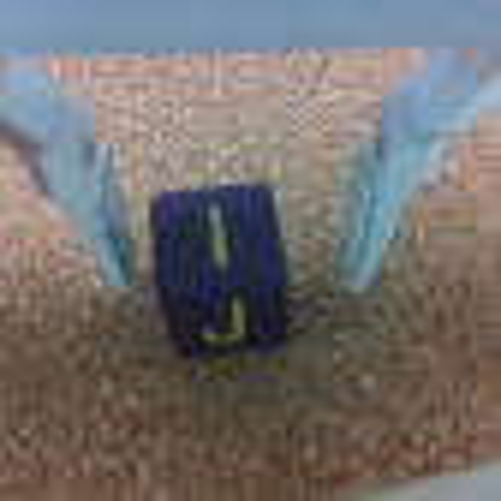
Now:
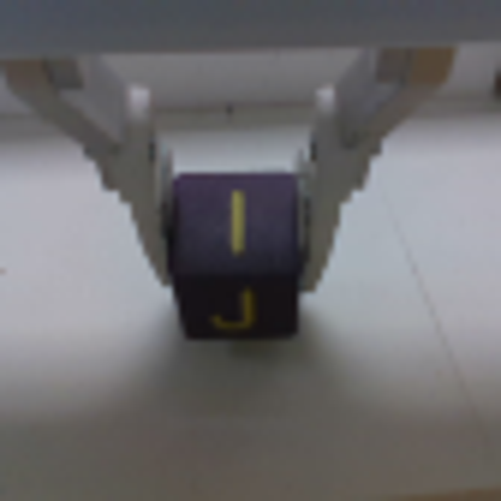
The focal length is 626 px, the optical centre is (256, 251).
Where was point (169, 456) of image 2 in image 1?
out of view
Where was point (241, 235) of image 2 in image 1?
moved
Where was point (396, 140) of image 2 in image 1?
out of view
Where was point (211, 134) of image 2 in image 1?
out of view
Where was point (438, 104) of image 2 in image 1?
out of view
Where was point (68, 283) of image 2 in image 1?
out of view
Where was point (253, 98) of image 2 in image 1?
out of view
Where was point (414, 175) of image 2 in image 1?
out of view
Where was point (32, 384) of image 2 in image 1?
out of view
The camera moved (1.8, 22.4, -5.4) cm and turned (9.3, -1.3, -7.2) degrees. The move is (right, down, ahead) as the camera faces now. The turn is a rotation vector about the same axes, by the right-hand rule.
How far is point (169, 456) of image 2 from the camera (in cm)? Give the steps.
In image 1: out of view, so can't triangulate
Estimated depth ≈ 16.9 cm
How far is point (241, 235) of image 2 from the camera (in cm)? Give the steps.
In image 1: it moved, so can't triangulate
Estimated depth ≈ 17.8 cm
